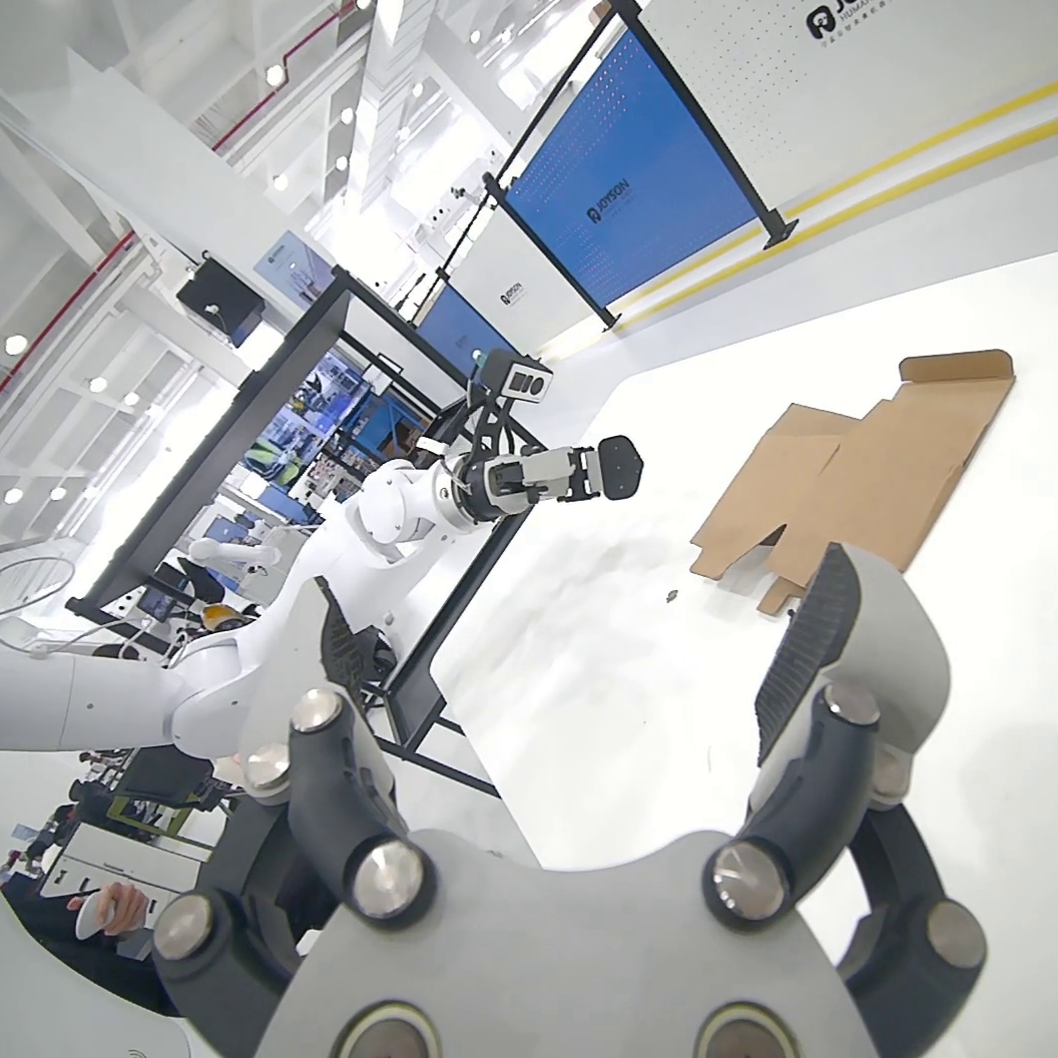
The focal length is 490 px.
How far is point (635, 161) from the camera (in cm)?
181.9
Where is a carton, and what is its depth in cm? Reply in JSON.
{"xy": [867, 473], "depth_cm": 33.1}
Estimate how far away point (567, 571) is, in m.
0.601
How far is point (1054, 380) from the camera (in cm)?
29.1
